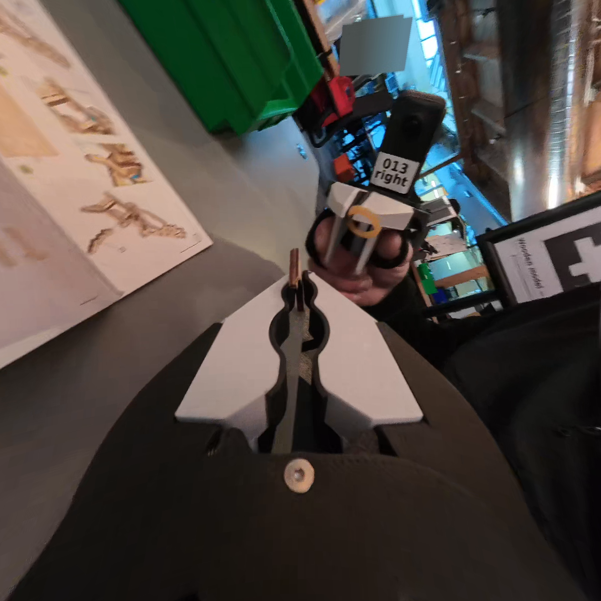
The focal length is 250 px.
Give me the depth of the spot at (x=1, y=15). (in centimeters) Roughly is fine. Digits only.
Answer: 12
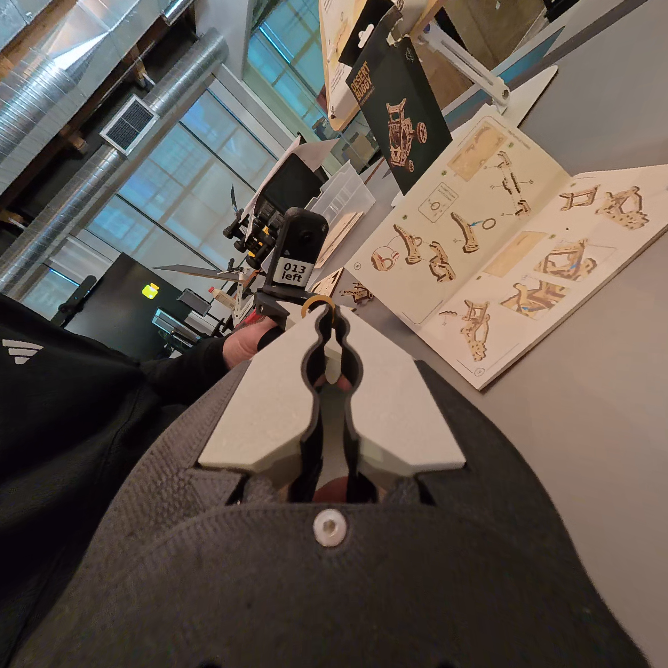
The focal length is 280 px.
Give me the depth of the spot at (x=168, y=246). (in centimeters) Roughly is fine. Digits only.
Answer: 468
